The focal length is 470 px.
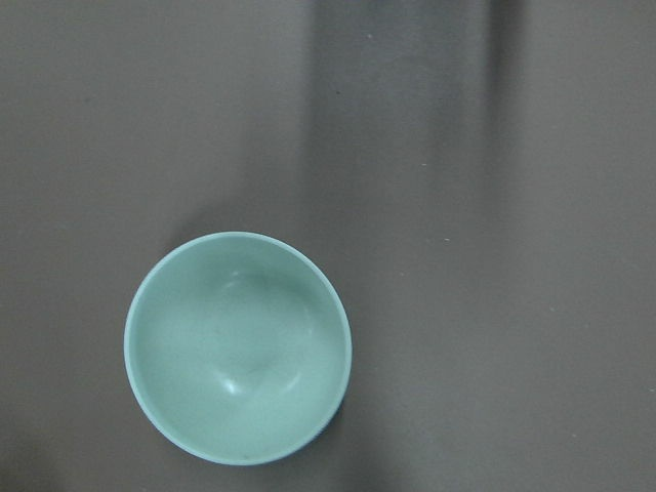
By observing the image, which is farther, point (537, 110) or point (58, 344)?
point (58, 344)

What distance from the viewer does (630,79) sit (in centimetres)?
31.1

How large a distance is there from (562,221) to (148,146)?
0.289 metres

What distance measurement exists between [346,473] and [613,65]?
0.327 metres

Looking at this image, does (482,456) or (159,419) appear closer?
(159,419)

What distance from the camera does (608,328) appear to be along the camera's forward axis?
1.022ft

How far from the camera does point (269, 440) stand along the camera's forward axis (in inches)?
11.43

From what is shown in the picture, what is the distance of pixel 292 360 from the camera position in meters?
0.327

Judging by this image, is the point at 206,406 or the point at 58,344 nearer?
the point at 206,406

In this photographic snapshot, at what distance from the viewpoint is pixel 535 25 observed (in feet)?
1.037

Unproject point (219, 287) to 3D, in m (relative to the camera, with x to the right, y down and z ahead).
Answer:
(-0.075, 0.030, 0.327)

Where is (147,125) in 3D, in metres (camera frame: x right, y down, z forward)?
(-0.129, -0.085, 0.337)

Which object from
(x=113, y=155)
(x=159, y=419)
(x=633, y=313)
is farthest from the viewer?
(x=113, y=155)

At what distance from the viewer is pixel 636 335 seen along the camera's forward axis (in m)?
0.310

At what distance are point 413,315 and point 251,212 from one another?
0.433ft

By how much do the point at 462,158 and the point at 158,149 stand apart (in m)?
0.212

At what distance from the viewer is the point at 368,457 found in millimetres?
324

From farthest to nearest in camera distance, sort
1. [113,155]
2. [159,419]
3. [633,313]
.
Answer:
[113,155]
[633,313]
[159,419]

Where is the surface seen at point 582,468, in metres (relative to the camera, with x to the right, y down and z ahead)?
(0.168, 0.149, 0.312)

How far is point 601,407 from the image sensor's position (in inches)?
12.27

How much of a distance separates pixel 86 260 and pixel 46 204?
0.051m

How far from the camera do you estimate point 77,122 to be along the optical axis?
13.42 inches

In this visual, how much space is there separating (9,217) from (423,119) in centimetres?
30.5
